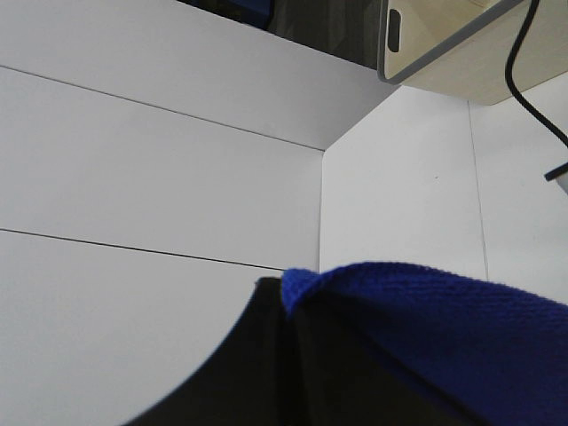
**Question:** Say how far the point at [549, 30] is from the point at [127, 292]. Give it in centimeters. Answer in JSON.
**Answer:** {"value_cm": 92.5}

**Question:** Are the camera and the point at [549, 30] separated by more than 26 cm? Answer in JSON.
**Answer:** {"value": true}

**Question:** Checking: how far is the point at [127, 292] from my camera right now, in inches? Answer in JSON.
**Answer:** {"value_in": 39.5}

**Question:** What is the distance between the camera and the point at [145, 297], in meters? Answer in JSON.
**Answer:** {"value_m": 1.013}

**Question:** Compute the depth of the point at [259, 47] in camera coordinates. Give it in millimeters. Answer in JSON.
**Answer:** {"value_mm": 1380}

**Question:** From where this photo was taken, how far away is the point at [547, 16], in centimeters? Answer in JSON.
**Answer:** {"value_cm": 51.8}

